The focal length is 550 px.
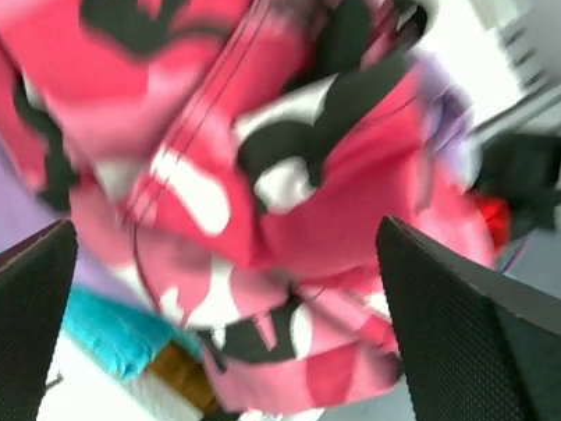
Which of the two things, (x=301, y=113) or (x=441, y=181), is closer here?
(x=301, y=113)

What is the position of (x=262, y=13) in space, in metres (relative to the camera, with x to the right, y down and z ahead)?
(-0.008, -0.089, 0.239)

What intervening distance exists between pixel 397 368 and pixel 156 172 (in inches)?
6.63

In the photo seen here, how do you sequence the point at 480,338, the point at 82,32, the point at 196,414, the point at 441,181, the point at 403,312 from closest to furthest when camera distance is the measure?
the point at 480,338
the point at 403,312
the point at 82,32
the point at 441,181
the point at 196,414

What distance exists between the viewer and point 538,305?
0.299 ft

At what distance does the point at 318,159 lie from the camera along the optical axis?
23.7 cm

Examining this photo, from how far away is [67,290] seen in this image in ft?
0.46

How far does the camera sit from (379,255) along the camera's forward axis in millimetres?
152

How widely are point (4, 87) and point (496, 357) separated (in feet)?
0.71

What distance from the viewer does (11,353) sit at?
104 mm

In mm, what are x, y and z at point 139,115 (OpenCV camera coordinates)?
(-61, -41, 227)

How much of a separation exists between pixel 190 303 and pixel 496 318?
197 mm

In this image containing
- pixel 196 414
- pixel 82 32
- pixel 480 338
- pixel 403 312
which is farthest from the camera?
pixel 196 414

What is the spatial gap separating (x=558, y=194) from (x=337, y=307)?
0.865 ft

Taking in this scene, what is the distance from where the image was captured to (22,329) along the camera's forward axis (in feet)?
0.36

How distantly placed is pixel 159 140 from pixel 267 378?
0.454 feet

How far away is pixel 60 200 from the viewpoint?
260mm

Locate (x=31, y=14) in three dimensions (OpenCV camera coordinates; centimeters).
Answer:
(-10.0, -7.8, 20.4)

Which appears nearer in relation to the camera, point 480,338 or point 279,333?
point 480,338

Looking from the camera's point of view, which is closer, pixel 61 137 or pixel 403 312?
pixel 403 312

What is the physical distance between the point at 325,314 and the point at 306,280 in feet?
0.12

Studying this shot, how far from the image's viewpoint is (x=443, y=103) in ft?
1.11

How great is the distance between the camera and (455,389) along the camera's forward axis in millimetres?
104
